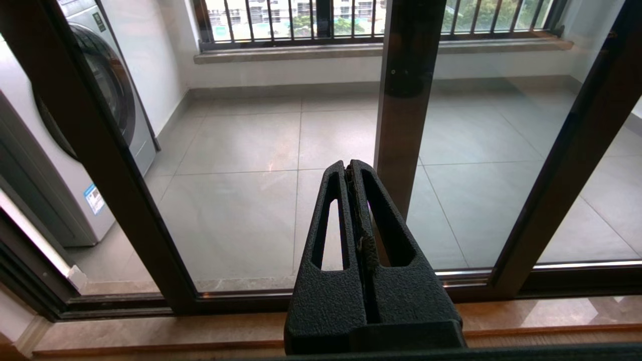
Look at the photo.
Seen from the camera, the spot at pixel (388, 58) lies at a depth of 521 mm.
The spot at pixel (76, 297) lies at roughly 1038 mm from the camera.
The spot at pixel (614, 305) lies at roughly 947 mm from the camera.
The actual distance between the spot at pixel (108, 300) and the spot at pixel (9, 146) is close to 535 mm.
The spot at pixel (575, 124) sits 579 mm from the camera.
The 3D distance between the spot at pixel (76, 297) and the spot at pixel (614, 305) comes to 1667 mm.
The distance from the camera to the spot at pixel (108, 300) is 1017 mm.
